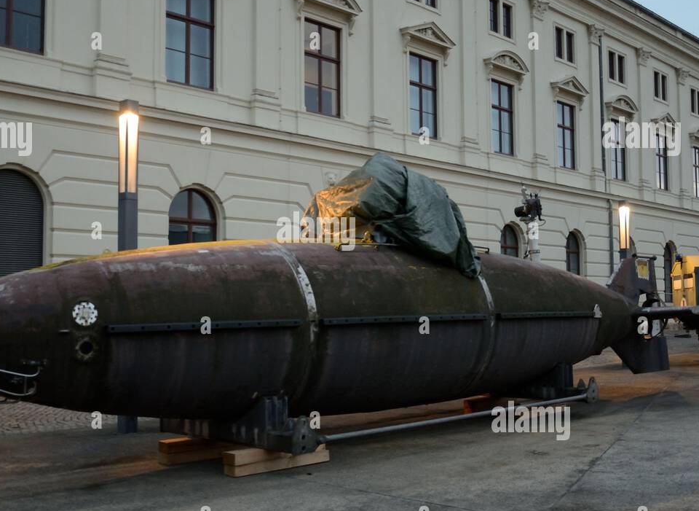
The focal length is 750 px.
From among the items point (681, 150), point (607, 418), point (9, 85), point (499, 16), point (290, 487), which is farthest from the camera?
point (681, 150)

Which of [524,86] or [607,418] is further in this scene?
[524,86]

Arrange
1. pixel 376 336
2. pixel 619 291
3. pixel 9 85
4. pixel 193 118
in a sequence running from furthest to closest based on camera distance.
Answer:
pixel 193 118 > pixel 9 85 > pixel 619 291 > pixel 376 336

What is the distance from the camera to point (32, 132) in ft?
50.1

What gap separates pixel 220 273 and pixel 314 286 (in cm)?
99

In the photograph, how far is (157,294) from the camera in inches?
250

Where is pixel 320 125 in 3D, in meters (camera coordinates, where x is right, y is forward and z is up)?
(-0.81, 20.85, 3.64)

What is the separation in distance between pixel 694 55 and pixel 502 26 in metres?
16.3

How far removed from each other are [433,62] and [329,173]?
21.7 ft

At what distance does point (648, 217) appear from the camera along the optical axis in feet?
114

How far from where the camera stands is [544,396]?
33.7 feet

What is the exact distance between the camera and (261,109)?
63.3 ft

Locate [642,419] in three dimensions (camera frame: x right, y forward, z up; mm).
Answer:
(3841, 9945, -2153)

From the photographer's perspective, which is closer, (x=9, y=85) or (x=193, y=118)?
(x=9, y=85)

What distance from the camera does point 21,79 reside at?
15149 millimetres

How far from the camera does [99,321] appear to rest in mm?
6039

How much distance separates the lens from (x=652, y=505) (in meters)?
5.63

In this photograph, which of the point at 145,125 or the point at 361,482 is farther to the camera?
the point at 145,125

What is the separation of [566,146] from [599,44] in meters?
5.17

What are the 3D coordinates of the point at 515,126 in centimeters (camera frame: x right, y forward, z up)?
(609, 2784, 474)

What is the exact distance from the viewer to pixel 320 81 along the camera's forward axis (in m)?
21.3

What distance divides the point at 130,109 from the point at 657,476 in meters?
7.49

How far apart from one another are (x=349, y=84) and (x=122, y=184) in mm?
13121
